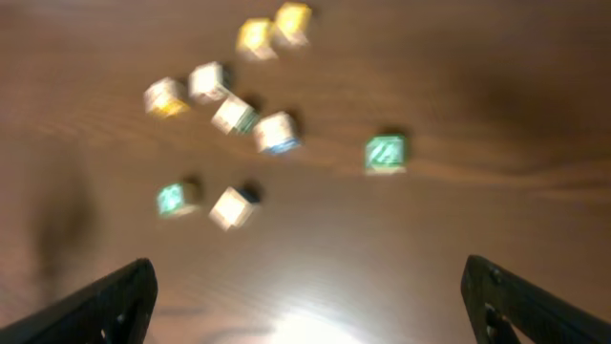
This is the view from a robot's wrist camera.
Question: Asked to hand over the right-hand one of the two as seen in the picture, which would you give, the white bee block at pixel <277, 139> or the green-faced block at pixel <385, 151>?
Answer: The green-faced block

Question: A curtain drawn sideways across the camera's view hides the white bee block at pixel <277, 139> sooner than the green-faced block at pixel <385, 151>. Was it drawn from the right or left?
Answer: Left

